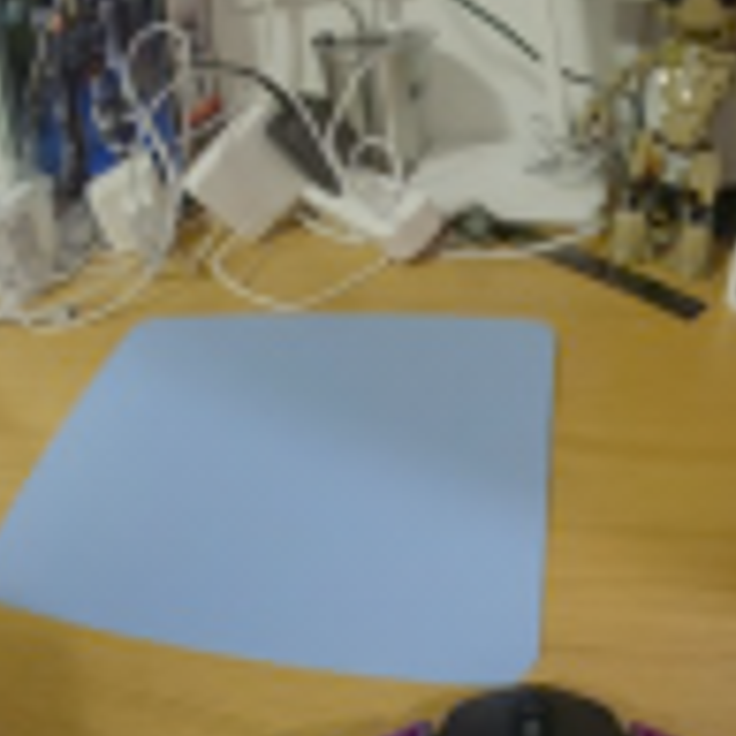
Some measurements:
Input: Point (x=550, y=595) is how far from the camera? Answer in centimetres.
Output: I'd say 22.3 centimetres.
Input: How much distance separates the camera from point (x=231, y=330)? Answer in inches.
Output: 15.6 inches or so.
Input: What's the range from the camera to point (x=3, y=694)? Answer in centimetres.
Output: 22.3 centimetres, roughly.
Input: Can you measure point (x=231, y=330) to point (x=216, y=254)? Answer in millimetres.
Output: 115 millimetres
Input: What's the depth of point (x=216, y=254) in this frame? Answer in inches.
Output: The camera is 19.2 inches from point (x=216, y=254).
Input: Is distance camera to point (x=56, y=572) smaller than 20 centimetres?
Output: no
